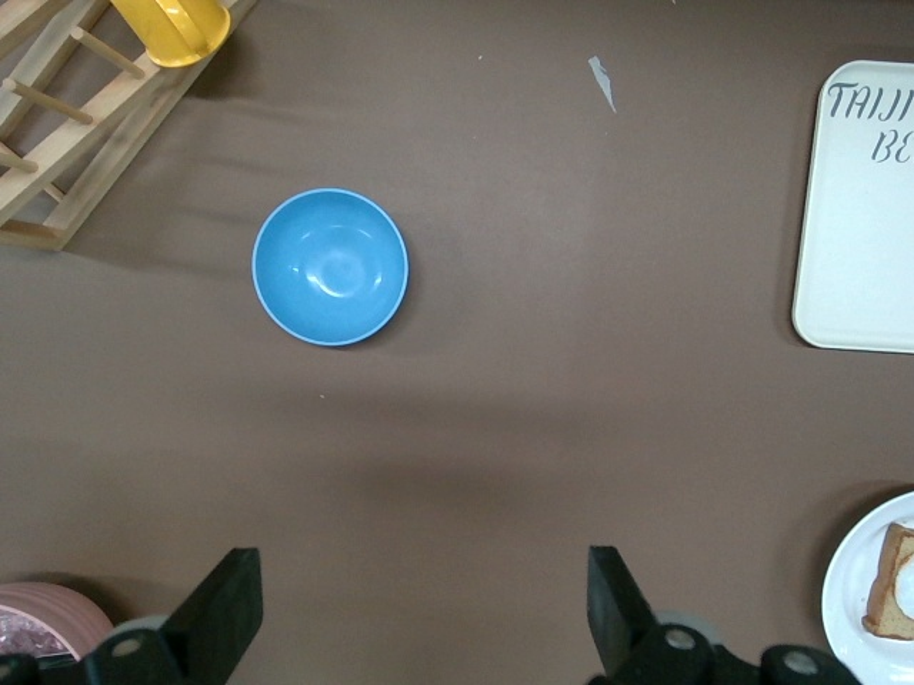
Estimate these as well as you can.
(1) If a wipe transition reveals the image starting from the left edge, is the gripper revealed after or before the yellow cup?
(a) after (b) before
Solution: (a)
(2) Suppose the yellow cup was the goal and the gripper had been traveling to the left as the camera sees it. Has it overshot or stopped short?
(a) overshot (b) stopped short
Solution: (b)
